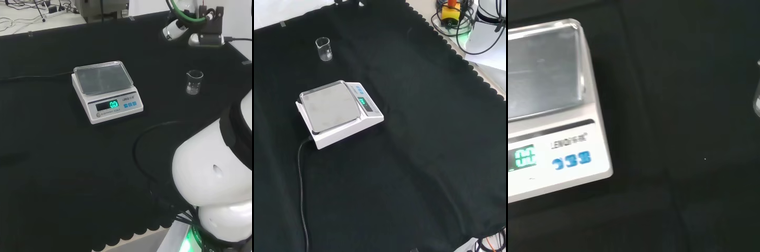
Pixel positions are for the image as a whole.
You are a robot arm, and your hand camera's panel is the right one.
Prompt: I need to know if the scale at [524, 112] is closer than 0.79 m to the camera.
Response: yes

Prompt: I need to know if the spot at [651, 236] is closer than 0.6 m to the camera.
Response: yes

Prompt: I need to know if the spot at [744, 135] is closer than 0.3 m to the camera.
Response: no

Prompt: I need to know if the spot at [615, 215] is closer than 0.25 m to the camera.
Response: no

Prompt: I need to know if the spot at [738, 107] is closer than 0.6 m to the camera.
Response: yes

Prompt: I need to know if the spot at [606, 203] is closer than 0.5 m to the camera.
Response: yes

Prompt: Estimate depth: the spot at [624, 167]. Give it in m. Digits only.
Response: 0.396

